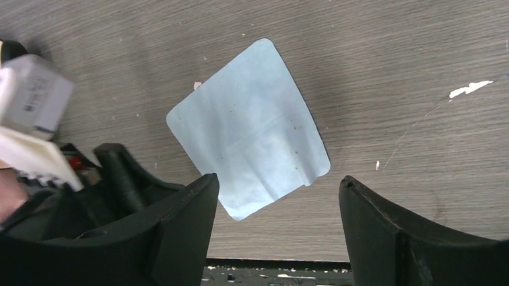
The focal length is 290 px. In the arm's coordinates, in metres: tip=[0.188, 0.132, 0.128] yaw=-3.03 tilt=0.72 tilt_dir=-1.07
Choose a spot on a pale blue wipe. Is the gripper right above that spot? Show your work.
Pale blue wipe: pixel (242, 126)
Where the gripper would land: (320, 139)
Offset right in the picture ≈ -0.075 m
Offset up in the picture ≈ 0.008 m
Picture right, in the arm's axes = (cos(yaw), sin(yaw)) = (cos(-3.03), sin(-3.03)) = (-0.994, -0.111)
Picture up, in the arm's axes = (-sin(yaw), cos(yaw)) = (0.111, -0.994)
Move = offset right × picture right + offset up × picture up = -0.075 × (-0.994, -0.111) + 0.008 × (0.111, -0.994) = (0.075, 0.000) m
Target = tip + move = (0.188, 0.132) + (0.075, 0.000) = (0.263, 0.132) m
Length of the move = √(0.075² + 0.000²) = 0.075 m
Lined up (within 0.02 m)? 0.075 ≥ 0.02, so no
